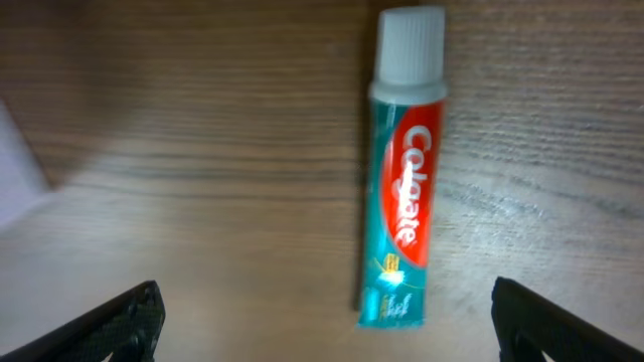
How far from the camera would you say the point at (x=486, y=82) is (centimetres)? 10.7
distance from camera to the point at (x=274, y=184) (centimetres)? 13.8
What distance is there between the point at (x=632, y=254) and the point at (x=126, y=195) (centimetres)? 22.0
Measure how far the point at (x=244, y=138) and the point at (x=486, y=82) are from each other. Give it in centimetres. 8.9
